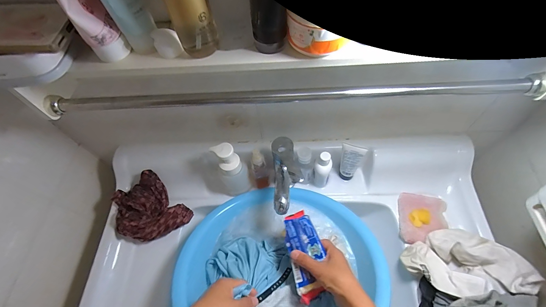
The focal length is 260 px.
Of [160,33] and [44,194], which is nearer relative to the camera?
[160,33]

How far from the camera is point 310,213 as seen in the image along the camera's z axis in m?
0.600

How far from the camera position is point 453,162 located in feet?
1.919

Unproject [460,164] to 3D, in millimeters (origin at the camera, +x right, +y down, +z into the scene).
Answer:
(411, 25, 581)

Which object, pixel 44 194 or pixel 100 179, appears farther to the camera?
pixel 100 179

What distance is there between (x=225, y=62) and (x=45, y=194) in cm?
51.5

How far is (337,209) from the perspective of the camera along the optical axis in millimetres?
584

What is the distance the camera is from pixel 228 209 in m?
0.594

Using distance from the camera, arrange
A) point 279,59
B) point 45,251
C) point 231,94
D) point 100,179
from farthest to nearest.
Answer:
point 100,179 → point 45,251 → point 231,94 → point 279,59

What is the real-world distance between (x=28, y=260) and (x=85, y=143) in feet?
0.898

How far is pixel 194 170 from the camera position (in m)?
0.628

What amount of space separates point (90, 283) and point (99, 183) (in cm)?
26.5

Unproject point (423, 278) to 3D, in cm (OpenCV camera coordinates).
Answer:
(28.7, 23.9, 50.1)

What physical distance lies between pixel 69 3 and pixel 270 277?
49.1 centimetres

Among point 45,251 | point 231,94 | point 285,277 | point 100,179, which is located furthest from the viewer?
point 100,179

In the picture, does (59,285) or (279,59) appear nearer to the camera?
(279,59)

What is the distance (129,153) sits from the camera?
639 millimetres

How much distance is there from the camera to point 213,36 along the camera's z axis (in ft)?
1.008

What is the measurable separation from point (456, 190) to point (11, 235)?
34.91 inches

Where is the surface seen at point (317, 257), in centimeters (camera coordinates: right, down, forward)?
(7.8, 18.1, 45.7)

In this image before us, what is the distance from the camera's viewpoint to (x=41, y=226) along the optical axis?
539 millimetres

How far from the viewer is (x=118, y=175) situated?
2.077 ft

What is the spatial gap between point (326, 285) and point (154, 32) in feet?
1.368
